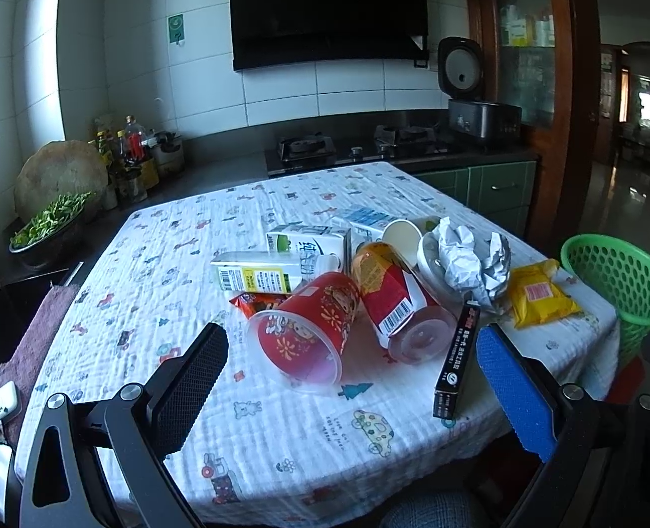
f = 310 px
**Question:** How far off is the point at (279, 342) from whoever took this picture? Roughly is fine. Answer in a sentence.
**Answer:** The point at (279, 342) lies at roughly 31 cm from the camera.

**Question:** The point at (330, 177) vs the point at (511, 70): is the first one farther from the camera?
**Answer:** no

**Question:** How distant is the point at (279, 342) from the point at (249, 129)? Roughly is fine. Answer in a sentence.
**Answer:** The actual distance between the point at (249, 129) and the point at (279, 342) is close to 120 cm.

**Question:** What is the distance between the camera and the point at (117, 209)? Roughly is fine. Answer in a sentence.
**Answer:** From where the picture was taken, the point at (117, 209) is about 87 cm away.

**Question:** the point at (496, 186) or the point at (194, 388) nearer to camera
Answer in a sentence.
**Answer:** Weighing the point at (496, 186) against the point at (194, 388) for camera distance, the nearer is the point at (194, 388).

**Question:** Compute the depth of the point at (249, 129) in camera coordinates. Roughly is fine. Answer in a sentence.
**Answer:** Relative to the camera, the point at (249, 129) sits at a depth of 126 cm.

